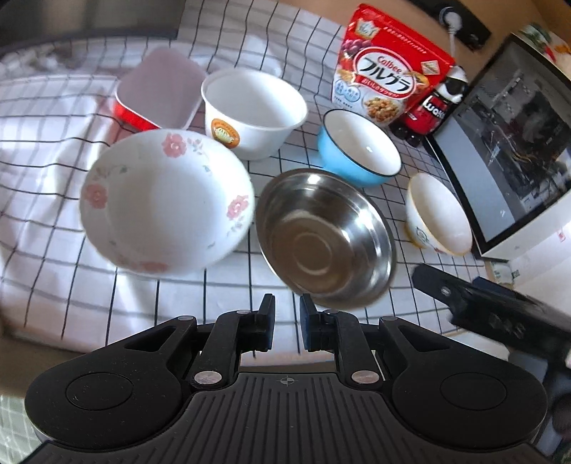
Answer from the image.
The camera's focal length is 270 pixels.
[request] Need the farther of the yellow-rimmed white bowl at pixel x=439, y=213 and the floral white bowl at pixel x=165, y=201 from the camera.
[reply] The yellow-rimmed white bowl.
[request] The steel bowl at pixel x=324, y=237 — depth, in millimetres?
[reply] 333 mm.
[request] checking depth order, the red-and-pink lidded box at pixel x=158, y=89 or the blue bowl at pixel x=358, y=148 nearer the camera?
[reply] The red-and-pink lidded box.
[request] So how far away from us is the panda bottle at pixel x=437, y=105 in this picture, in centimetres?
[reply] 48.5 cm.
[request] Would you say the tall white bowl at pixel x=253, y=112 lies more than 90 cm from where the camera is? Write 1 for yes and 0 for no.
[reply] 0
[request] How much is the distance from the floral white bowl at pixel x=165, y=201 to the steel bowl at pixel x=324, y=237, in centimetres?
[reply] 19.5 cm.
